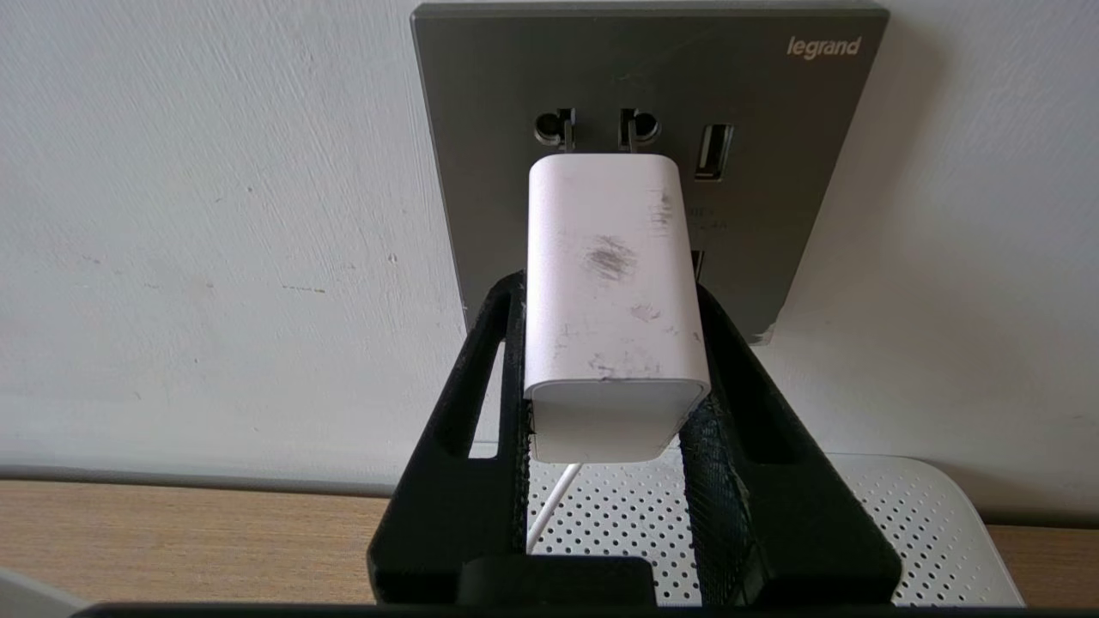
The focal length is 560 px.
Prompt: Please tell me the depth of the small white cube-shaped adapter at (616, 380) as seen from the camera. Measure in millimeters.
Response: 78 mm

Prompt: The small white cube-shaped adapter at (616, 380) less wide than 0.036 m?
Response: Yes

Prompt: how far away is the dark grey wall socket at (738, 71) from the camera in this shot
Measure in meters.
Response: 0.106 m

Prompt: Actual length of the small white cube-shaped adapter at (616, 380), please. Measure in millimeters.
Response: 59 mm

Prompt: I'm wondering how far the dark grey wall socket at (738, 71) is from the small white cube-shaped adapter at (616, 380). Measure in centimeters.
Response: 6.8 cm

